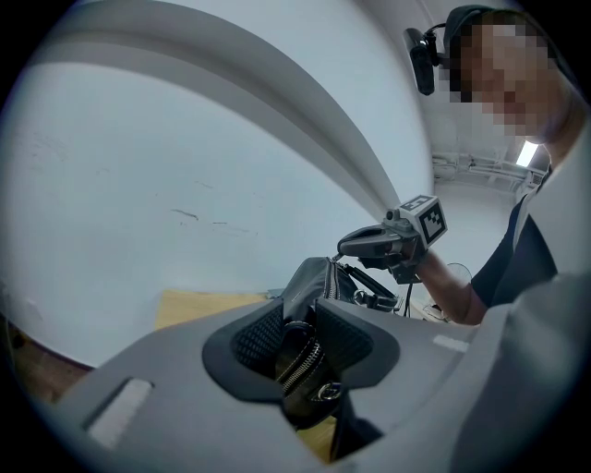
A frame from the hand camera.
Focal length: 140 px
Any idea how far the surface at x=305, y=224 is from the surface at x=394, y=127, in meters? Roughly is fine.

0.69 m.

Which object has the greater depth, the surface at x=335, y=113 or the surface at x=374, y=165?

The surface at x=374, y=165.

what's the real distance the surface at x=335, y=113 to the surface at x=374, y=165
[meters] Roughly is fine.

0.34 m.

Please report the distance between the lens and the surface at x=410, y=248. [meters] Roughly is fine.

0.20 m.

